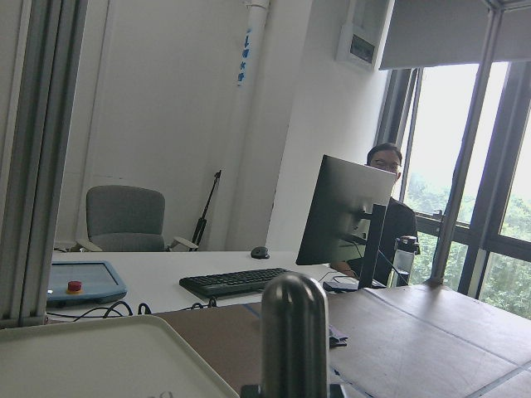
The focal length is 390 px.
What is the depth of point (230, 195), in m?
2.690
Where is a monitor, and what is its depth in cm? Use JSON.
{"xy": [345, 221], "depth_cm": 120.4}
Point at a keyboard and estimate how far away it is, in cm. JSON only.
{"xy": [216, 285], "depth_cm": 110.7}
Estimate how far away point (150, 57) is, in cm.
251.7
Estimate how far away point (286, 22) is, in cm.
246.4
